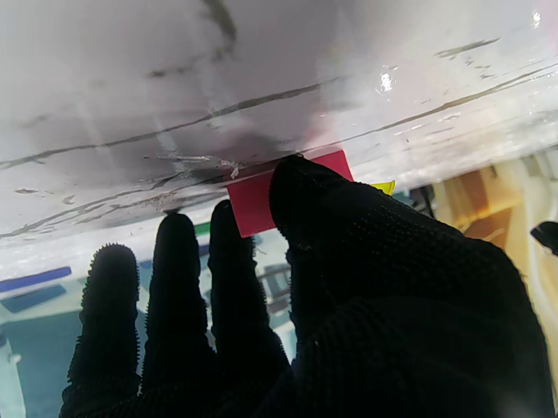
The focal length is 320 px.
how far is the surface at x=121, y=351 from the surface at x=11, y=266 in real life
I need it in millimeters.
That's roughly 97 mm.

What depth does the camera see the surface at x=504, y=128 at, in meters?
The depth is 0.186 m.

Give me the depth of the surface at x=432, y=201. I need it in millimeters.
Somewhere near 1164 mm.

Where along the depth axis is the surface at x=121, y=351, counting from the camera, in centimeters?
It's 9.4 cm away.

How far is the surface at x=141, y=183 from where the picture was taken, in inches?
Estimated at 3.1 in.

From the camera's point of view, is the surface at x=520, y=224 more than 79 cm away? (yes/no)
yes

